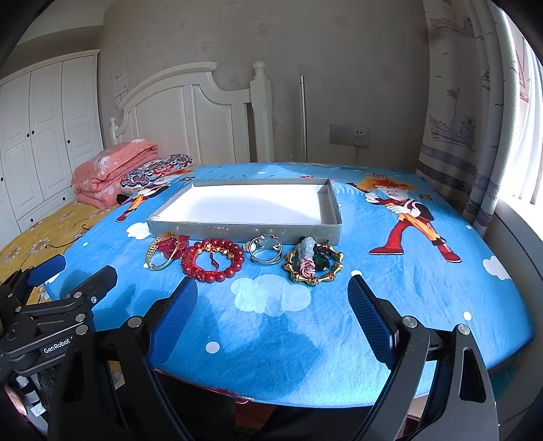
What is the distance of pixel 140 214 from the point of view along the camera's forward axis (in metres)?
0.395

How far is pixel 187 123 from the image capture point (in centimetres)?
104.3

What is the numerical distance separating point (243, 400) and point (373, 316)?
0.408 ft

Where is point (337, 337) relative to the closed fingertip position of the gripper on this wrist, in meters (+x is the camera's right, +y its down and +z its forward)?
(0.055, 0.062, 0.028)

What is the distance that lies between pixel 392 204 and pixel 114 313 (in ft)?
1.579

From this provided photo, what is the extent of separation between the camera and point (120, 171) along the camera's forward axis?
96.8 centimetres

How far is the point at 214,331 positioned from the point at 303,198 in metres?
0.286

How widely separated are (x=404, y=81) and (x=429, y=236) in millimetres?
755

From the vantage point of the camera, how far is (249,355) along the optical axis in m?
0.149

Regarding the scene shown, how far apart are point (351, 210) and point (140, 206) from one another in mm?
468

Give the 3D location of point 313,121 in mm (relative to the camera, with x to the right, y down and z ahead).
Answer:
(181, -458, 846)

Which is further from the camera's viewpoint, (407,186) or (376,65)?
(376,65)

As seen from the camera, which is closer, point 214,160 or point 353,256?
point 353,256

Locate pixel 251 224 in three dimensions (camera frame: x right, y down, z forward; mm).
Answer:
(-28, 0, 269)

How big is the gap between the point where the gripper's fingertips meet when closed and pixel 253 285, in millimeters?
99

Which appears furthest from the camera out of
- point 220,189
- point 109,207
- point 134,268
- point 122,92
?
point 122,92

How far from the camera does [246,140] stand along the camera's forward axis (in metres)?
0.970

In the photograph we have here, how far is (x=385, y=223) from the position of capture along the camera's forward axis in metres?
0.307

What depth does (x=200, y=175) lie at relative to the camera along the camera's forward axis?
22.60 inches

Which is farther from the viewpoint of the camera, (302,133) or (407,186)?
(302,133)

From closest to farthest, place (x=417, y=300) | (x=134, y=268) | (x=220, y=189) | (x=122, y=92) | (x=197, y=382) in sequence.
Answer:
(x=197, y=382) → (x=417, y=300) → (x=134, y=268) → (x=220, y=189) → (x=122, y=92)

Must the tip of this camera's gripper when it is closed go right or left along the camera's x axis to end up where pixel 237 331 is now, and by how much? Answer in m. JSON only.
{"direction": "left", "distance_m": 0.033}

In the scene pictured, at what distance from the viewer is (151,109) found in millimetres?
1090

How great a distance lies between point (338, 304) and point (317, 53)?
0.968 metres

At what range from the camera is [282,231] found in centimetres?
26.7

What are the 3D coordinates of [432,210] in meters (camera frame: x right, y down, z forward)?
(0.326, -0.028, 0.338)

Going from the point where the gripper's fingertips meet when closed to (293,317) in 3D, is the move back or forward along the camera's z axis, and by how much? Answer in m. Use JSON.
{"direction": "forward", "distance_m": 0.053}
